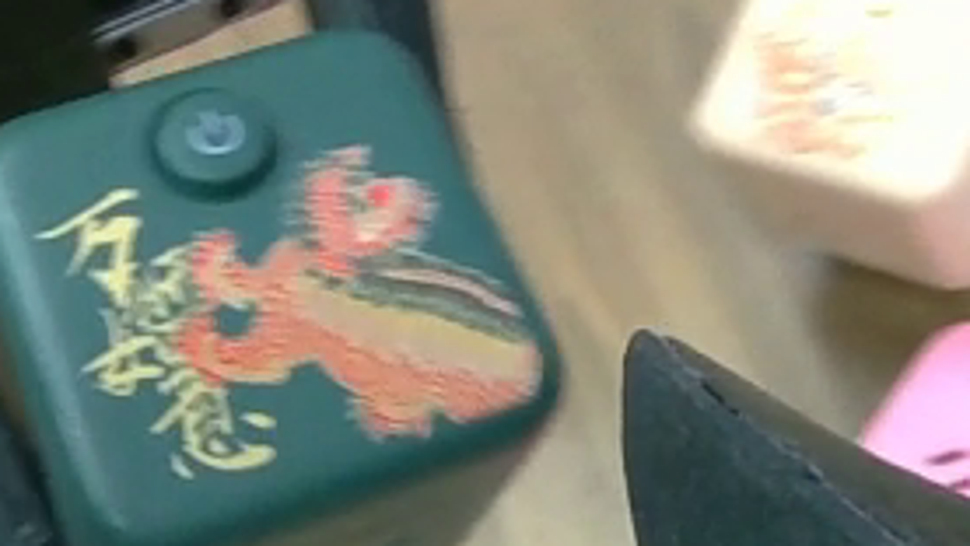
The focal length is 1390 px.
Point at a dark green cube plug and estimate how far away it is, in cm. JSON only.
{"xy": [271, 323], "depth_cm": 14.9}
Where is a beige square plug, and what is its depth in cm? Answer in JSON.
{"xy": [880, 113], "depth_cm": 27.6}
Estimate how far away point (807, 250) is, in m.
0.36
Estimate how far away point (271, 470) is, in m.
0.14
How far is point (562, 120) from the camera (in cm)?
42.2
